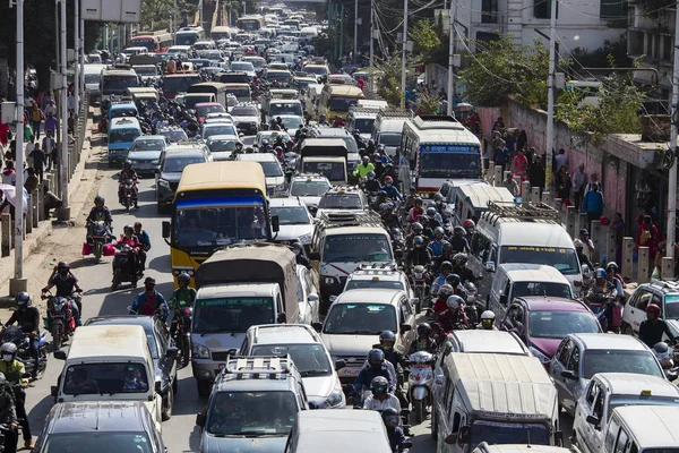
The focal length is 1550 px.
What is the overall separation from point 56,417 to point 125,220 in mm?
26766

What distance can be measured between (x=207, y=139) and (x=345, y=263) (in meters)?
25.0

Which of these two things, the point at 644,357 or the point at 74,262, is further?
the point at 74,262

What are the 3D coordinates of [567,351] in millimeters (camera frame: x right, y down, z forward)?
(3139, 1722, 21328)

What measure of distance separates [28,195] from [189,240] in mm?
9437

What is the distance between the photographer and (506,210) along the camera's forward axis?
30.3 m

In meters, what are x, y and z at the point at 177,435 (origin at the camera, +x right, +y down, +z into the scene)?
(-2.19, 2.81, 20.88)

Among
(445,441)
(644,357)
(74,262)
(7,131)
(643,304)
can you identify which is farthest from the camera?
(7,131)

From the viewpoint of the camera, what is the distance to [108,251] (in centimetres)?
3606

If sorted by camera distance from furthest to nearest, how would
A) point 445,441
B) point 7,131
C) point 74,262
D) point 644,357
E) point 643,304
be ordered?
point 7,131 > point 74,262 > point 643,304 > point 644,357 > point 445,441

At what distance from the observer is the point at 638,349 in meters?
20.5

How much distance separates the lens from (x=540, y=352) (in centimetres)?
2272

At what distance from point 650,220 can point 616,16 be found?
156 ft

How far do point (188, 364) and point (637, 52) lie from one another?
4828 centimetres

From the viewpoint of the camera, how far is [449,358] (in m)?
18.7

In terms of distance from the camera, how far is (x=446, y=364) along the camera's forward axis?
19.1 metres

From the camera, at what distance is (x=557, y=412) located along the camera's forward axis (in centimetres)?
1680

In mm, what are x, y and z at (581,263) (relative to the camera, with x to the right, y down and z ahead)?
(4645, 707, 29781)

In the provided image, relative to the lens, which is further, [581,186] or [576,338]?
[581,186]

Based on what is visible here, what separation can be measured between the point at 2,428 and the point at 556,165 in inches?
1208

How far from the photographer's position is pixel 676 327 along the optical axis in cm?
2416

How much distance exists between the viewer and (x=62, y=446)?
15.6 metres
